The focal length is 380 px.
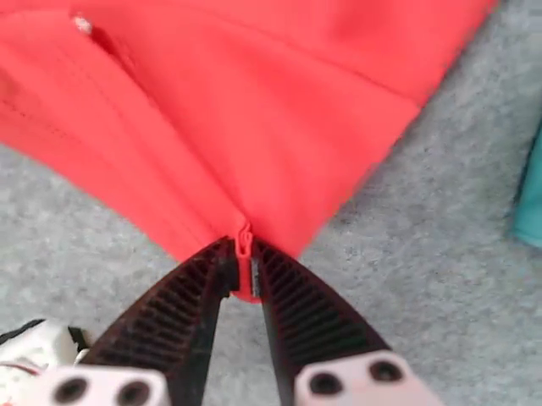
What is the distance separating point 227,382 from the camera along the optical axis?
0.697ft

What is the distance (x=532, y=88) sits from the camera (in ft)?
0.443

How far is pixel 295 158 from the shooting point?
0.469 feet

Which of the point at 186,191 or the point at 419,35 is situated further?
the point at 186,191

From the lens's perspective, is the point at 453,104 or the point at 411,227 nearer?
the point at 453,104

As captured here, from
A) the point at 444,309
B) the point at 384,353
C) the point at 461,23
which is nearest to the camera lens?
the point at 384,353

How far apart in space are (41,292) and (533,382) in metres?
0.257

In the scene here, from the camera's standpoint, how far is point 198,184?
0.148 meters

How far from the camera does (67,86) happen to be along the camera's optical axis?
136 millimetres

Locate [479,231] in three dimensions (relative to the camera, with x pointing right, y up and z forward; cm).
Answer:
(8.9, -1.4, 16.2)

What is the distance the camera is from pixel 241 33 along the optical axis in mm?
127

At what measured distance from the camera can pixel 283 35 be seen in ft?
0.418

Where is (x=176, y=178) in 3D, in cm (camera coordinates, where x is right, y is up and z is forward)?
(-3.5, 0.7, 14.8)

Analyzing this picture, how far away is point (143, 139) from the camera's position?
143 mm

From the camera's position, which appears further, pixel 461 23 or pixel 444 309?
pixel 444 309

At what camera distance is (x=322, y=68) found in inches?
5.12

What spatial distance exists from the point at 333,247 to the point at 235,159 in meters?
0.060

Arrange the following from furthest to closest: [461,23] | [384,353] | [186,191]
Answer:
[186,191] > [461,23] > [384,353]

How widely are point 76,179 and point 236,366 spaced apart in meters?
0.125

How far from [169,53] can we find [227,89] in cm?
2.2

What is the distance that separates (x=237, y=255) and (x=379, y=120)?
0.226 feet

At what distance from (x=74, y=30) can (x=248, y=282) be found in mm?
103

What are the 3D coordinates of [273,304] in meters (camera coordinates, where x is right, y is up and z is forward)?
(0.002, -0.028, 0.101)
